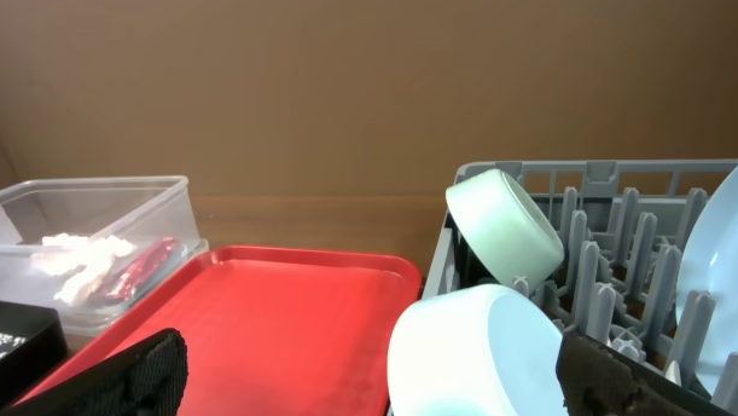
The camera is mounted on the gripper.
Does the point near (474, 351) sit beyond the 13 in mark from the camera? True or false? false
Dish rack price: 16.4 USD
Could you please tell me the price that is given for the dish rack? 16.4 USD
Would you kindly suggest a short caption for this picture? Dish rack beside a red tray
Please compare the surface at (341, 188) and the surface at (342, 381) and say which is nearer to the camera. Going with the surface at (342, 381).
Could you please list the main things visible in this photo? There is a red tray, a clear plastic container with items inside, a grey dish rack, two cups or bowls, a pale plate and a black object at the left edge.
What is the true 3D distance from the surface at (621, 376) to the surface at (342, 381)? roughly 11.1 in
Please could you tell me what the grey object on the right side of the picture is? A dish rack
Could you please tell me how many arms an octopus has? An octopus has eight arms.
